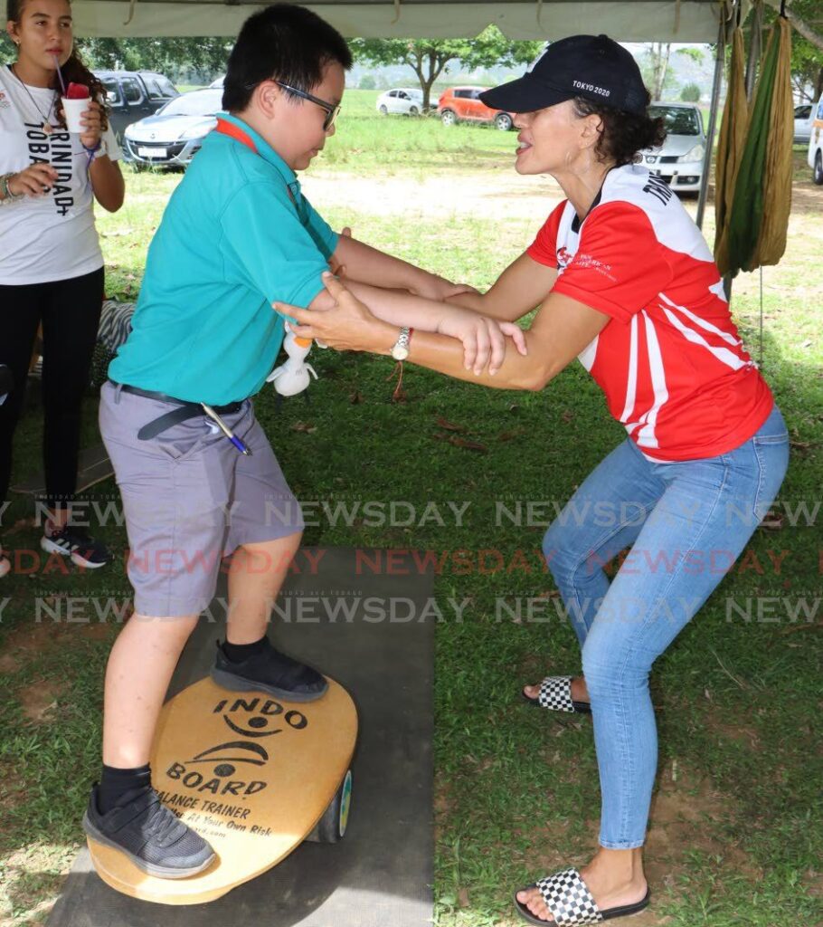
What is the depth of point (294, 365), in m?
2.734
